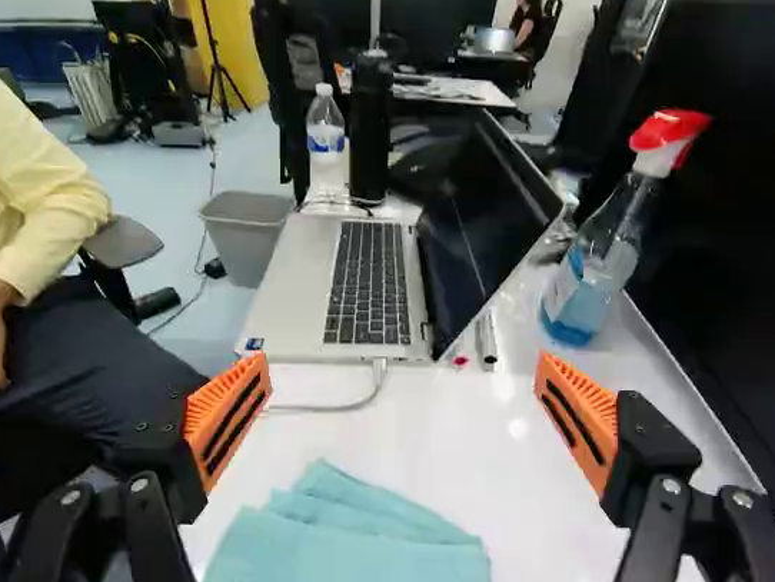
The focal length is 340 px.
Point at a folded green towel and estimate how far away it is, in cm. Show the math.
Pixel: (355, 566)
Edges: (222, 538), (478, 538)
Span in pixels = 478 - 222 = 256 px
True span ~ 18.9 cm
Depth = focal length * true span / span in pixels = 340 * 18.9 / 256 = 25.1 cm
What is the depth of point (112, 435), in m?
0.497
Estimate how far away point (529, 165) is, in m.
0.334
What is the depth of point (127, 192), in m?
2.116
